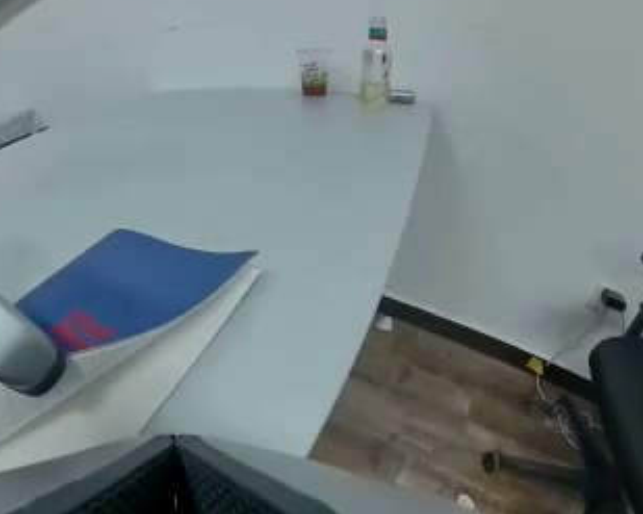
distance from the worktop near <290, 171> to the surface at <273, 155> (inches): 2.6
deeper object, the worktop near <290, 171> vs the surface at <438, 240>: surface at <438, 240>
the surface at <256, 415> depth value (inches): 5.7
the surface at <269, 261> z distance from camera (inches): 9.6
deeper of the surface at <296, 34> and the surface at <292, 438>: surface at <296, 34>
